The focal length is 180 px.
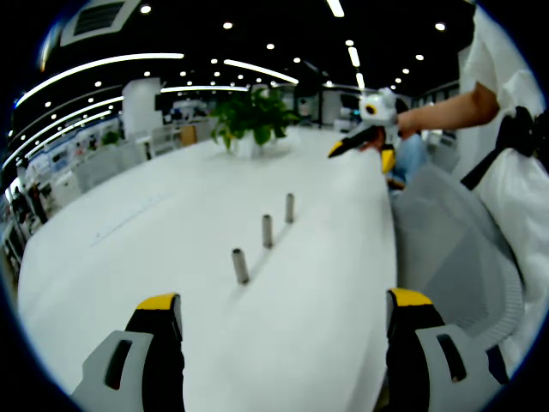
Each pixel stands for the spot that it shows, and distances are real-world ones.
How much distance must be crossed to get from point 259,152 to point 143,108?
5118 millimetres

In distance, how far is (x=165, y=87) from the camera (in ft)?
12.337

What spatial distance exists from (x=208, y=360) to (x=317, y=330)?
0.125 metres

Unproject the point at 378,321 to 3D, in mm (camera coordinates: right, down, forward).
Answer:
(121, 136, 169)

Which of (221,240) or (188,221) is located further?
(188,221)

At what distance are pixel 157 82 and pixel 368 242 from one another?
240.87 inches

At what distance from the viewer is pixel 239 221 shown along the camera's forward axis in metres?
0.354

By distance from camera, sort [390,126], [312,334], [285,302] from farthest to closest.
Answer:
[390,126] → [285,302] → [312,334]

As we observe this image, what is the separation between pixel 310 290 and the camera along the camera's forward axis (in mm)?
220

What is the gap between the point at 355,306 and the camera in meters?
0.192

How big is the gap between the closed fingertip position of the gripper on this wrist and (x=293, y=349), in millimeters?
95

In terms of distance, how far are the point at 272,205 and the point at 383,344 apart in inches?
13.40

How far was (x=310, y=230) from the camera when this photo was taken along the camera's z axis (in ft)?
1.080

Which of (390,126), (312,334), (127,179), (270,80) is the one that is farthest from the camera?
(270,80)

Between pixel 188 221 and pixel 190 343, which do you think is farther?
pixel 188 221

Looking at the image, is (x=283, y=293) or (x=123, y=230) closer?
(x=283, y=293)

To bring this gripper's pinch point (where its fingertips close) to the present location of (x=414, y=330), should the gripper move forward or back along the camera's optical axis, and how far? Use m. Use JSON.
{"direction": "back", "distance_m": 0.064}

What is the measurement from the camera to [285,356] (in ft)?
0.470

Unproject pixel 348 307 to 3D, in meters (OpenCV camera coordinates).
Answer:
(0.085, 0.121, 0.193)

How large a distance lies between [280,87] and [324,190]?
5514mm

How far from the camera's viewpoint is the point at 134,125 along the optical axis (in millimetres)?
3261

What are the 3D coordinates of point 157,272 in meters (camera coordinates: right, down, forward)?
(-0.192, 0.097, 0.225)

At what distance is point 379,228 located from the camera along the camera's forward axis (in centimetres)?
33.2

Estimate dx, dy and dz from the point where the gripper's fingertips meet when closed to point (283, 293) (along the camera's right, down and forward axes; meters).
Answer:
(0.000, 0.047, 0.101)

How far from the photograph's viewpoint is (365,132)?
34.3 centimetres

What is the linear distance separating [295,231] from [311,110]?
17.230ft

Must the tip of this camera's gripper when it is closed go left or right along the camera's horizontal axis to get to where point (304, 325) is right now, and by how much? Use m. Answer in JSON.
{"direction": "right", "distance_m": 0.023}
